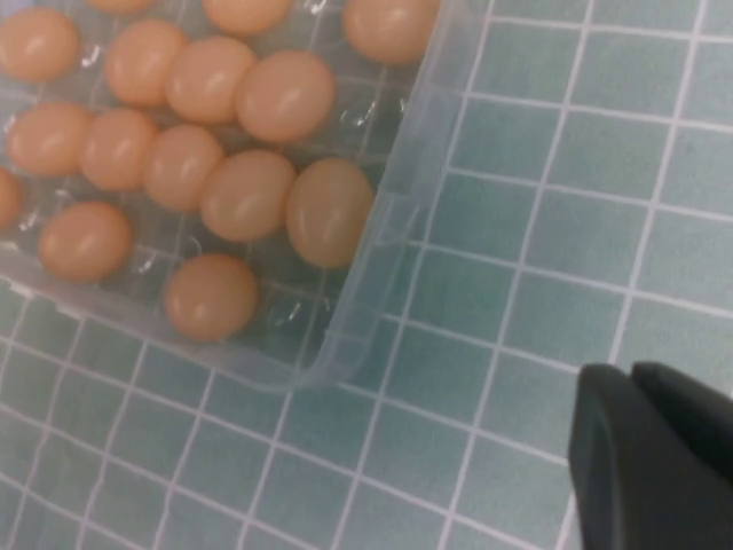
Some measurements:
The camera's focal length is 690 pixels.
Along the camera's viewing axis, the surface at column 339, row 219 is 31.9 cm out.
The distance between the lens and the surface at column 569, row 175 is 32.5 cm.
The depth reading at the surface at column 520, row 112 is 34.0 cm.
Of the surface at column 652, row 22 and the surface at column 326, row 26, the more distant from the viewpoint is the surface at column 326, row 26.
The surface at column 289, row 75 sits 34.3 cm from the camera.
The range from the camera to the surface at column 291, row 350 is 36.0 cm.
